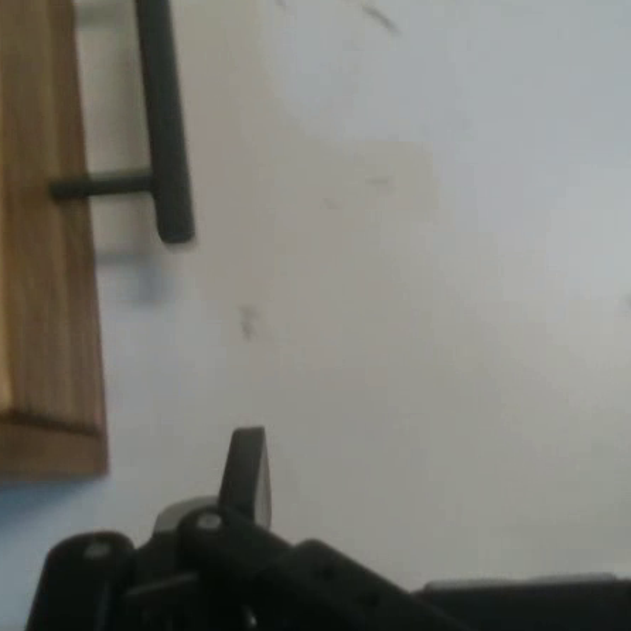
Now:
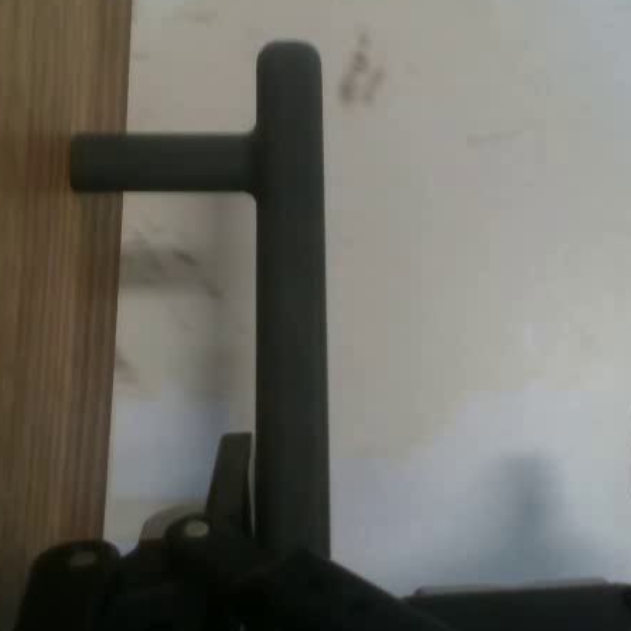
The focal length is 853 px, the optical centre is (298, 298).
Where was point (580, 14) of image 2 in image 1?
out of view
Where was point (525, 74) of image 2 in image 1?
out of view
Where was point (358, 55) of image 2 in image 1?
out of view
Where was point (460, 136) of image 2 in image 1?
out of view
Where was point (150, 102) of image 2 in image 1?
out of view
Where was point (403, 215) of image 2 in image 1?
out of view
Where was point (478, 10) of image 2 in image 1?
out of view
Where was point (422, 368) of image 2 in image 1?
[570, 7]
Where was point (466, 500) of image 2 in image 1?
[605, 72]
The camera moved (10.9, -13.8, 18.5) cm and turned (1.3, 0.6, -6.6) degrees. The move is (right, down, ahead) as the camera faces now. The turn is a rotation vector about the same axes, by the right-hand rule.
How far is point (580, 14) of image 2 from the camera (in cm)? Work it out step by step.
Same point in image 1: out of view, so can't triangulate
Depth ~ 27.3 cm
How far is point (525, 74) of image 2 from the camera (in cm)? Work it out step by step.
Same point in image 1: out of view, so can't triangulate
Depth ~ 26.8 cm
